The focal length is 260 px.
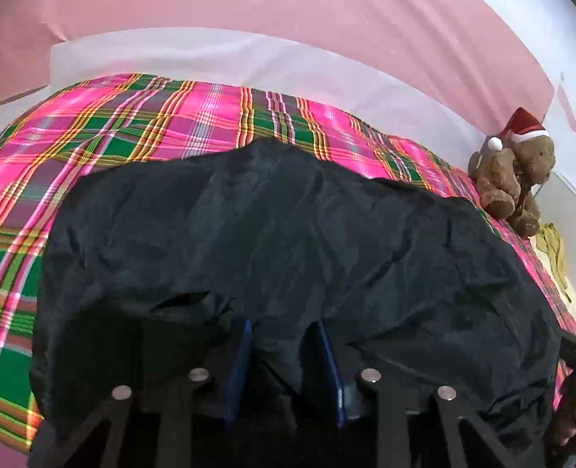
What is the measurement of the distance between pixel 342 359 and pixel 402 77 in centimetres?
74.1

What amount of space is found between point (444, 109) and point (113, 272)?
2.870 feet

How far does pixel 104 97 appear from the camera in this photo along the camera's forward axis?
33.5 centimetres

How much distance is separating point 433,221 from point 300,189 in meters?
0.12

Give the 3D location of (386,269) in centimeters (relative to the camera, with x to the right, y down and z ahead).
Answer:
(6.4, 2.2, 15.8)

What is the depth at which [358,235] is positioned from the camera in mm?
165

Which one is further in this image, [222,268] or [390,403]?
[222,268]

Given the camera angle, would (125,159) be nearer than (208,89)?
Yes

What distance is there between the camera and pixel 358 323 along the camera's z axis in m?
0.13

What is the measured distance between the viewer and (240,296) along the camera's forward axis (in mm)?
123

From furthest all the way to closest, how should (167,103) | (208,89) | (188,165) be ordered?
(208,89) → (167,103) → (188,165)

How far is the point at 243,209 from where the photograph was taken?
0.15 metres

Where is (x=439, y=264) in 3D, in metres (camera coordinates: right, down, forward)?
(0.116, 0.021, 0.173)

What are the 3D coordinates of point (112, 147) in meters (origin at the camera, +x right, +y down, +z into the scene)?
(-0.210, -0.110, 0.248)

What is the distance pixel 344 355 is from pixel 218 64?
647 millimetres

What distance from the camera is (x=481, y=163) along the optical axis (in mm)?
718

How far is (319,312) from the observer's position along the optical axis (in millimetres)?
128

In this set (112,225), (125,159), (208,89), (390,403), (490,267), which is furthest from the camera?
(208,89)

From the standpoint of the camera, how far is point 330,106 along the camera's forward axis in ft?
2.02

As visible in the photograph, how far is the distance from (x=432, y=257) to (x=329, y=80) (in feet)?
1.87

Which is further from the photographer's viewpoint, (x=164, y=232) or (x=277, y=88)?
(x=277, y=88)

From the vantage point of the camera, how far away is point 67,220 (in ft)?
0.34

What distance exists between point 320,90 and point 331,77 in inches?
1.84
